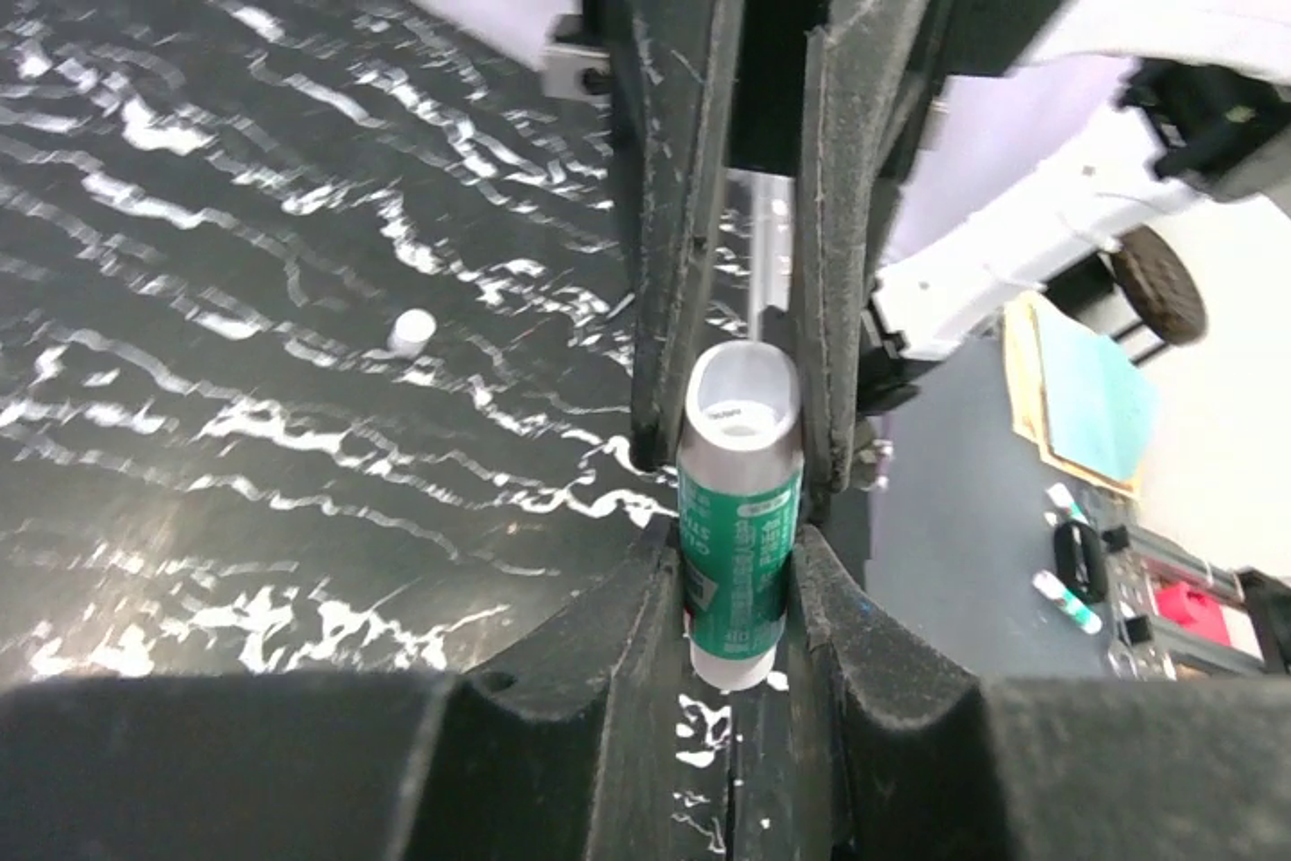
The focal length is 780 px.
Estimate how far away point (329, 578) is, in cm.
39.5
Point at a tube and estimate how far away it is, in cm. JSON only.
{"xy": [741, 434], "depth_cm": 10.7}
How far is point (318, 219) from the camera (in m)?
0.479
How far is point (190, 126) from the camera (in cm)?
45.6
